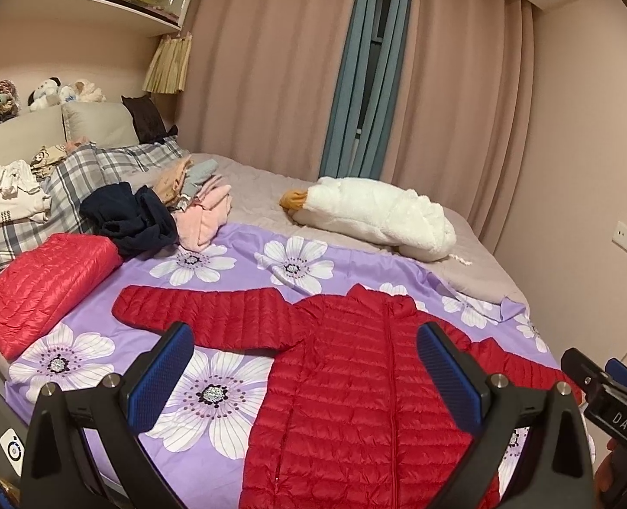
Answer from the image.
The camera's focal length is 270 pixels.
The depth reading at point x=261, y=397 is 396 mm.
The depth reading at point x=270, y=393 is 389 mm.
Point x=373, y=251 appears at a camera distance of 845 mm.
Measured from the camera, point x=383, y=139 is 1391 mm away.
